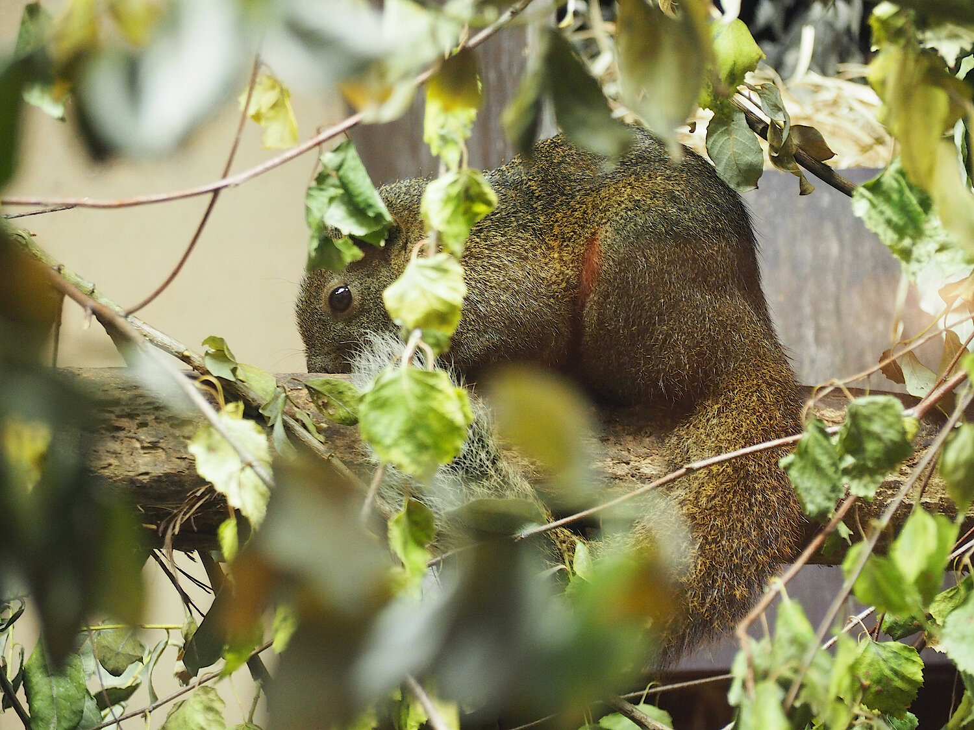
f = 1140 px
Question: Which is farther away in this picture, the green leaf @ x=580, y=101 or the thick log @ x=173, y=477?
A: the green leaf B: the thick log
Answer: B

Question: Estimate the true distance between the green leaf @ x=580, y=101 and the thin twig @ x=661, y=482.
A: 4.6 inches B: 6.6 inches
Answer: B

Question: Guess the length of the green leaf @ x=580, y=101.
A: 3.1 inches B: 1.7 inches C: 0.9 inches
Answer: B

